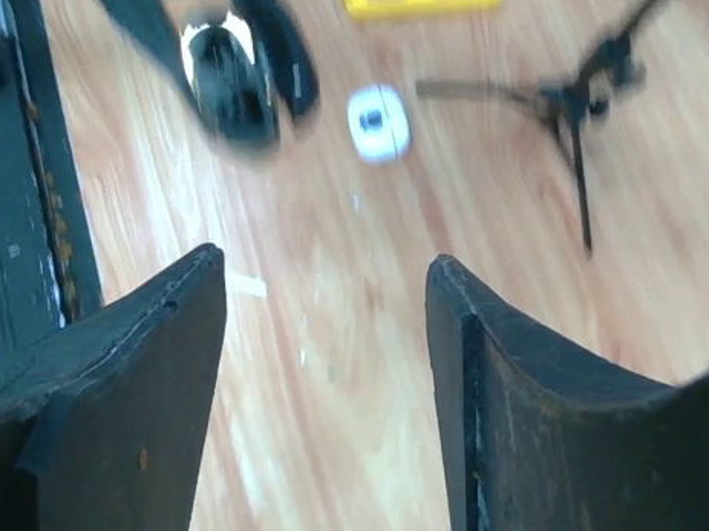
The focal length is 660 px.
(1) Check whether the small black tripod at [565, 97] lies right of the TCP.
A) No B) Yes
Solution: B
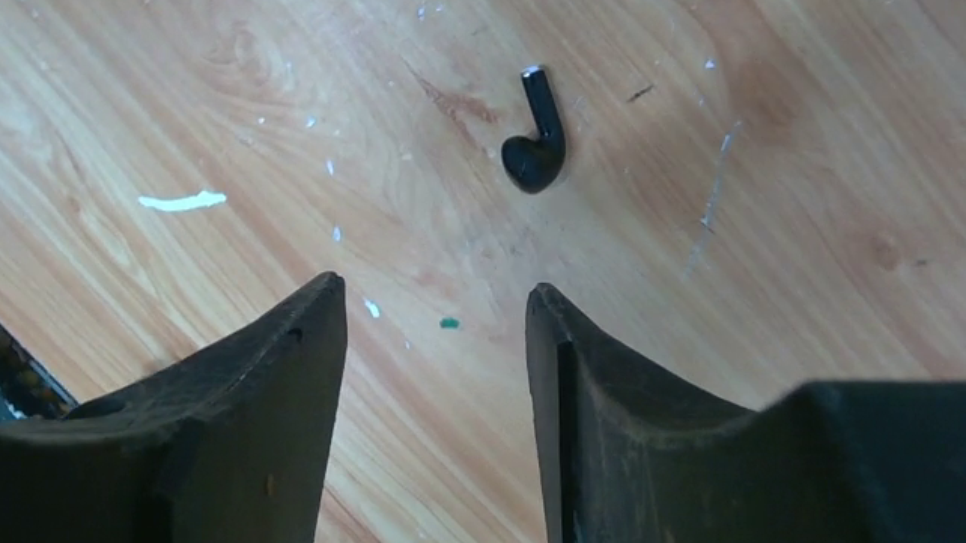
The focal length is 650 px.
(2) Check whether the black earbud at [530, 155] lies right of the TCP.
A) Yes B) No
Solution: A
